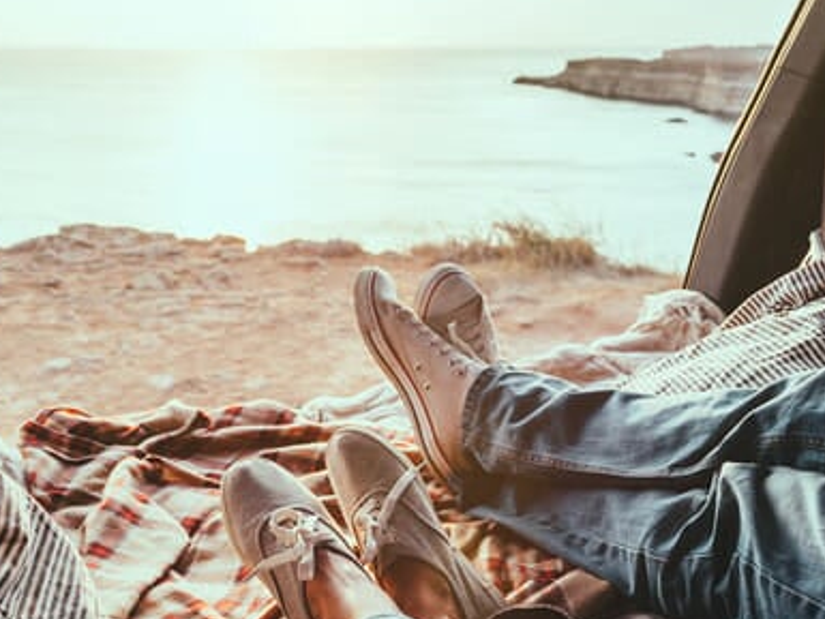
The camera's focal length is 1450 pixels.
The plaid blanket near (x=185, y=538) sits 2.04 m from the camera.
